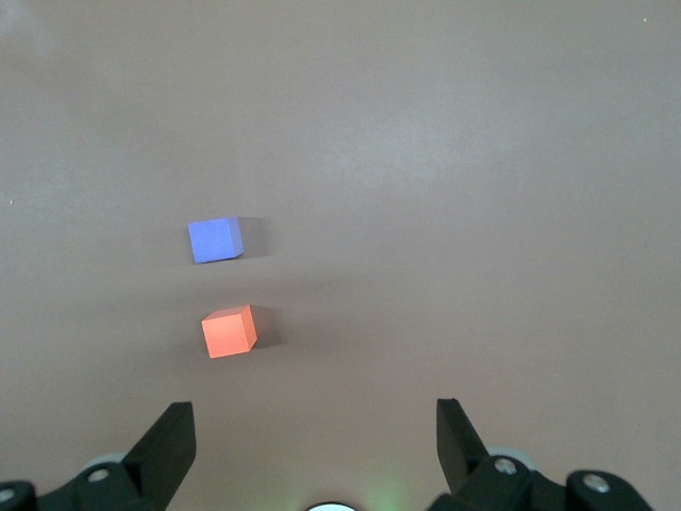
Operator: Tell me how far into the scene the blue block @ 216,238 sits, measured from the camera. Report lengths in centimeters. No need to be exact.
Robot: From the lens, the blue block @ 216,238 is about 61 centimeters away.
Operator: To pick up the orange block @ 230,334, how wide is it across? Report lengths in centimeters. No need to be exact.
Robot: The real width of the orange block @ 230,334 is roughly 8 centimeters.
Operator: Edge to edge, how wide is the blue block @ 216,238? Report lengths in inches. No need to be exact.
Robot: In reality, the blue block @ 216,238 is 3 inches wide.
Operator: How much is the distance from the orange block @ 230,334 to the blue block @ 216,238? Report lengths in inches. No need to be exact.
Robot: As the crow flies, the orange block @ 230,334 to the blue block @ 216,238 is 6 inches.
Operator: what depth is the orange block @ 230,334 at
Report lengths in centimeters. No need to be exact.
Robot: The orange block @ 230,334 is at a depth of 63 centimeters.
